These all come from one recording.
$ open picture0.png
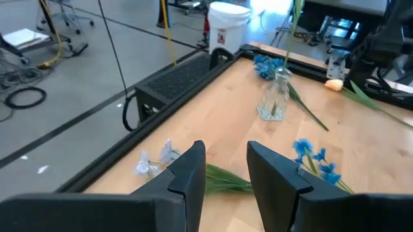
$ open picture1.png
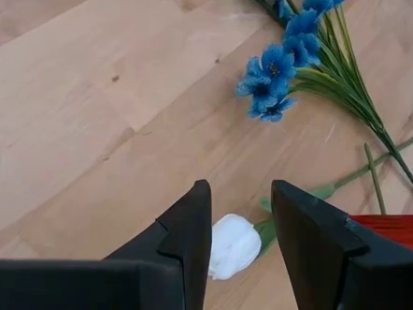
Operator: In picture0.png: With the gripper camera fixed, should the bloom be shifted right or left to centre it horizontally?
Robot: left
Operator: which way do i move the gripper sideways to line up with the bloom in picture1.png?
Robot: right
